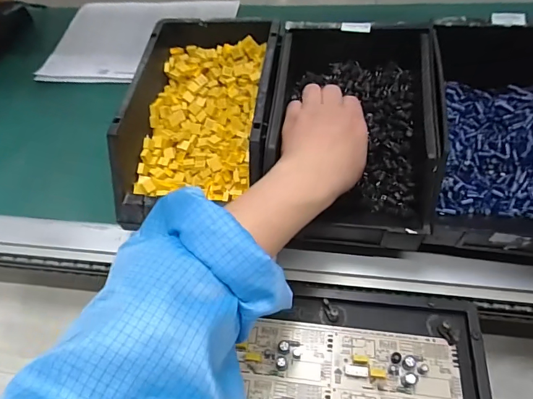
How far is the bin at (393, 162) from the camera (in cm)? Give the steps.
Opposite edges: (377, 26), (377, 255)
Real size: about 23.7 cm
Size in the image = 255 - 26 = 229 px
Focal length: about 390 px
Depth = focal length * real size / size in the image = 390 * 23.7 / 229 = 40.4 cm
